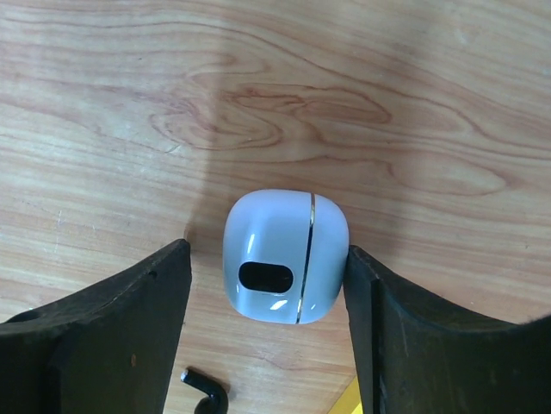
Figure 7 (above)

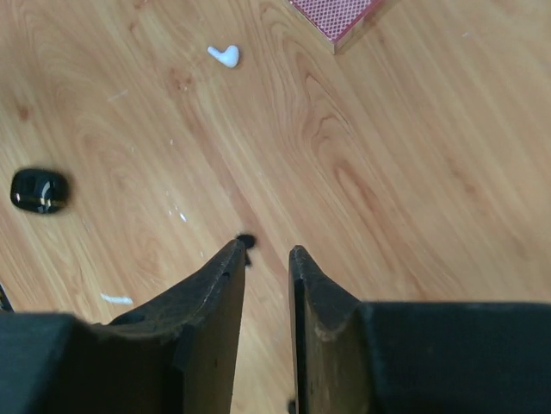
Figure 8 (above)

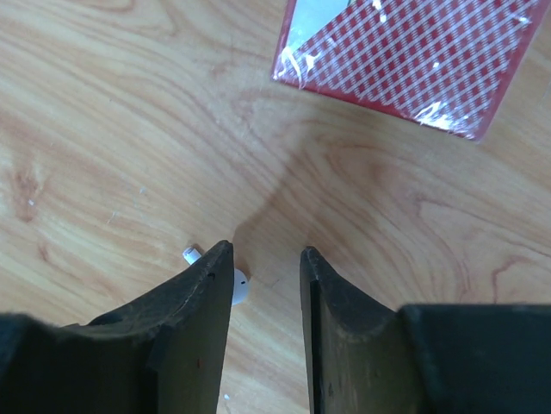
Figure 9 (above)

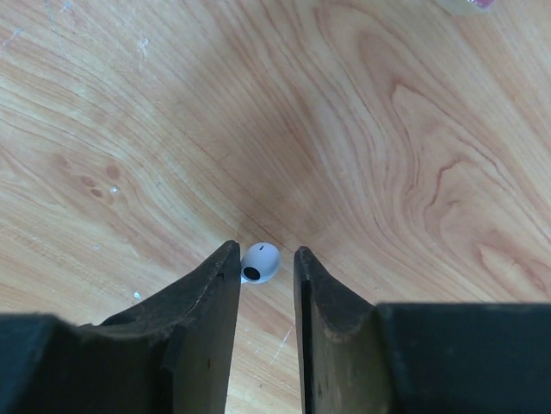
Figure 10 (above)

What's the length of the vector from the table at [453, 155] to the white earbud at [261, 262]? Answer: About 0.088 meters apart.
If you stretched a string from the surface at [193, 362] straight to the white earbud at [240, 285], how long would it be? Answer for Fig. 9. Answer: The distance is about 0.079 meters.
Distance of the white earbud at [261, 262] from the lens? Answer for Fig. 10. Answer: Its depth is about 0.153 meters.
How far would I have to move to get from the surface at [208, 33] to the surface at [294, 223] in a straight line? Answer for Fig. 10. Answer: Roughly 0.078 meters.
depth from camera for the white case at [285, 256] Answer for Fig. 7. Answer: 0.127 meters, roughly.
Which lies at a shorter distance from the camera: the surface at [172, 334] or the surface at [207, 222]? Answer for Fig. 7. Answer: The surface at [172, 334] is nearer.
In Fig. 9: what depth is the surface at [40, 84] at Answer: The surface at [40, 84] sits about 0.150 meters away.
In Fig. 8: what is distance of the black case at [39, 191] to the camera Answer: It's about 0.347 meters away.
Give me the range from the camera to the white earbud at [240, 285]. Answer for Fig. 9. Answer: That's 0.164 meters.
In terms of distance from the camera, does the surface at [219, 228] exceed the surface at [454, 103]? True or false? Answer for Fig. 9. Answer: true
